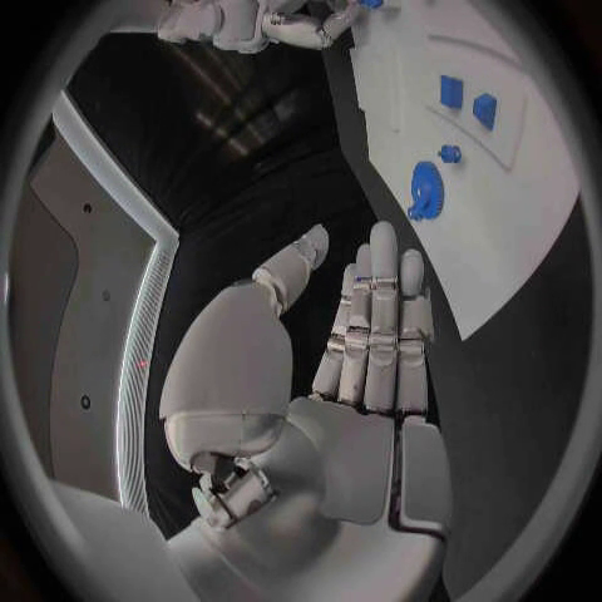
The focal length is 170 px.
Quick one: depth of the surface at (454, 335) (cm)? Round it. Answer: The surface at (454, 335) sits about 19 centimetres away.
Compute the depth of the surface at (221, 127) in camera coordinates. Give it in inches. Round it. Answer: Estimated at 31 inches.
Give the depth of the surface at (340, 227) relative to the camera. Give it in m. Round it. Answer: The surface at (340, 227) sits about 0.75 metres away.
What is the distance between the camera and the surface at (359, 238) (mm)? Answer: About 702 millimetres.
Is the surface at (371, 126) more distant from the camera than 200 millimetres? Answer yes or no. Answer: Yes.
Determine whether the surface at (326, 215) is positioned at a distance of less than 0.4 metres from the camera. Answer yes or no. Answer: No.
